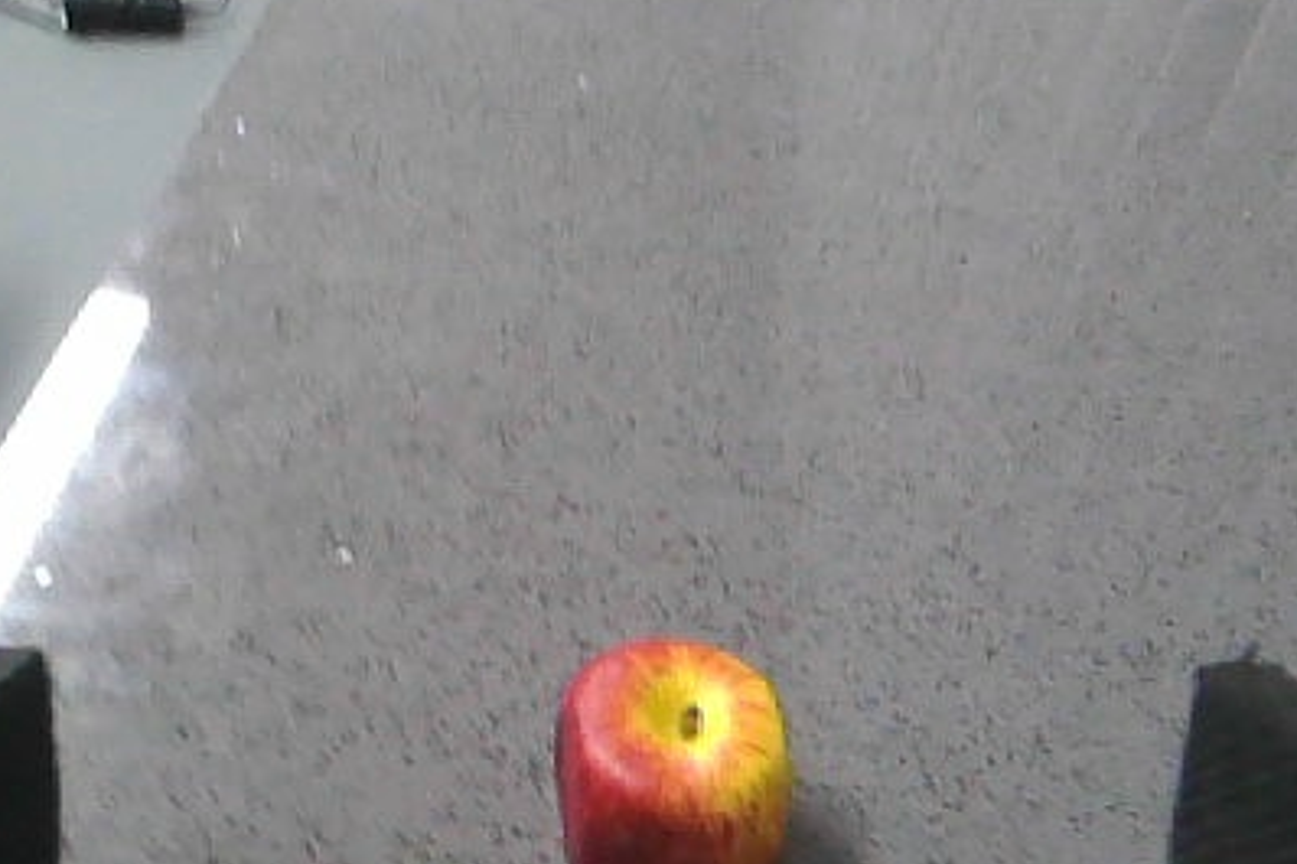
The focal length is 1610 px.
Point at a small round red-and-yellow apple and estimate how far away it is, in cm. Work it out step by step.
Position in the image: (676, 780)
Edge pixels: (558, 784), (790, 784)
Apparent size = 790 − 558 = 232 px
Real size ≈ 6.4 cm
Distance = focal length × real size ÷ apparent size = 1610 × 6.4 ÷ 232 = 44.4 cm
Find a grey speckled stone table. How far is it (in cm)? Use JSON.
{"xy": [734, 223], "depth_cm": 78.7}
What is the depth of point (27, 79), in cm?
249.6
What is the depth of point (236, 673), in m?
0.522
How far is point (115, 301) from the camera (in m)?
0.671
